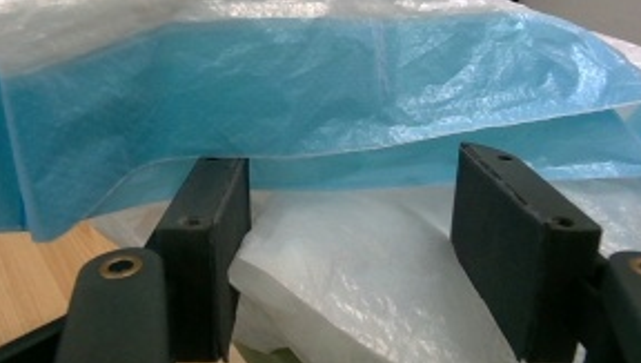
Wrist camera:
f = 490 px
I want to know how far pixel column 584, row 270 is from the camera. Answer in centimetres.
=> About 7.4 centimetres from the camera.
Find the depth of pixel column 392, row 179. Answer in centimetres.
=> 13.9 centimetres, roughly.
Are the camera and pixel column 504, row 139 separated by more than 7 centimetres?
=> Yes.
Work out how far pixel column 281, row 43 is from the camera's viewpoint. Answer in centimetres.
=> Roughly 11.1 centimetres from the viewpoint.
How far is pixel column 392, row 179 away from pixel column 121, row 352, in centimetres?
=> About 9.8 centimetres apart.
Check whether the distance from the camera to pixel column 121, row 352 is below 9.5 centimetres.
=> Yes.
